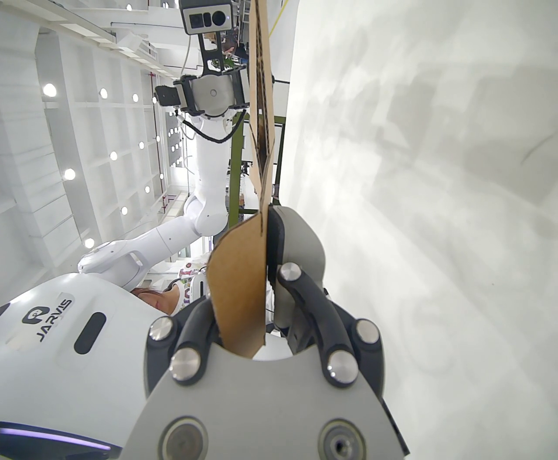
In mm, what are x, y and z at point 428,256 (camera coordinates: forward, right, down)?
(186, 146, 34)

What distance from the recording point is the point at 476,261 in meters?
0.144

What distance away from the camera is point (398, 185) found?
0.729 feet

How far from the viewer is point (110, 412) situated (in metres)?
0.248

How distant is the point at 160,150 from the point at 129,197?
193.3 centimetres

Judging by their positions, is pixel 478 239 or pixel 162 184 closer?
pixel 478 239

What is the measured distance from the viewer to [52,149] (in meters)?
3.605

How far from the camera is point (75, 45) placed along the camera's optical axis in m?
3.683

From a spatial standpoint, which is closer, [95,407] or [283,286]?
[283,286]

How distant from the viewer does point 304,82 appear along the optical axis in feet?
1.605

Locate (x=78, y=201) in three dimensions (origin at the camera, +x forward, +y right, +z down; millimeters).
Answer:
(4279, -4248, -403)

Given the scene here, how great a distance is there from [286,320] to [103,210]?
248.88 inches

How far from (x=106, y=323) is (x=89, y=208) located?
5618mm

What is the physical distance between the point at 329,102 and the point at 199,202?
0.373 meters

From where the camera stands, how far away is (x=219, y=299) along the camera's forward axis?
0.071 m

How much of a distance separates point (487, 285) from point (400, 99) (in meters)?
0.195

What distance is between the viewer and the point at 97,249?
49.4cm

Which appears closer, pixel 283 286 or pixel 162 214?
pixel 283 286

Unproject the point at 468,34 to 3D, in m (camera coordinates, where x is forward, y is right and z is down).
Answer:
(0.137, 0.153, -0.145)

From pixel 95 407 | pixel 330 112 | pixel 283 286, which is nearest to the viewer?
pixel 283 286

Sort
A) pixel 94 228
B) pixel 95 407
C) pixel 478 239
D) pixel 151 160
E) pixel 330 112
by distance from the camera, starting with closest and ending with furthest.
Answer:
pixel 478 239 < pixel 95 407 < pixel 330 112 < pixel 94 228 < pixel 151 160

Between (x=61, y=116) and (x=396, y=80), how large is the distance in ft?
19.263

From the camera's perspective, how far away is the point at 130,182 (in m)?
5.814
